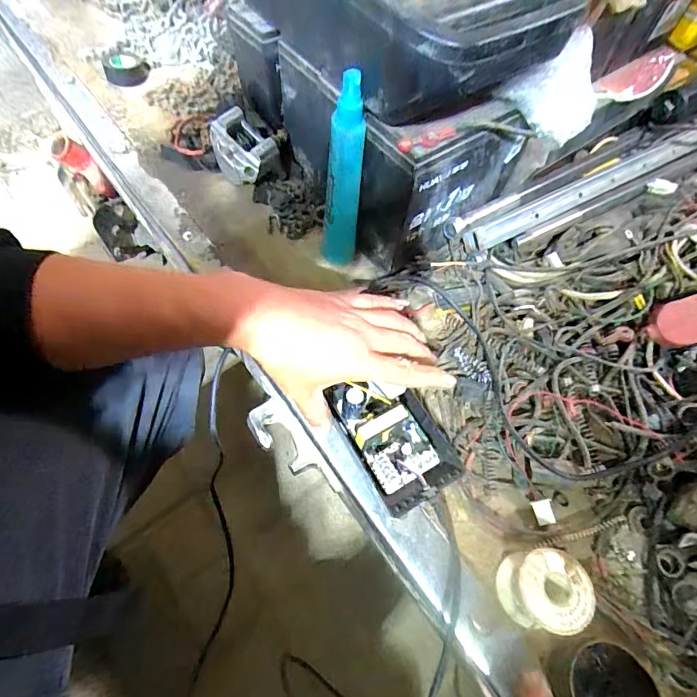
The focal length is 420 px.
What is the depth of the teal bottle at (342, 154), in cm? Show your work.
Opposite edges: (352, 67), (337, 264)
True size ≈ 20.0 cm
Size in the image = √((352 − 337)² + (264 − 67)²) = 198 px
Depth = focal length × true size / size in the image = 420 × 20.0 / 198 = 42.4 cm
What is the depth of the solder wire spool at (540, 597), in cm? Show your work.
Opposite edges: (496, 592), (594, 592)
True size ≈ 7.7 cm
Size in the image = 594 − 496 = 98 px
Depth = focal length × true size / size in the image = 420 × 7.7 / 98 = 33.0 cm
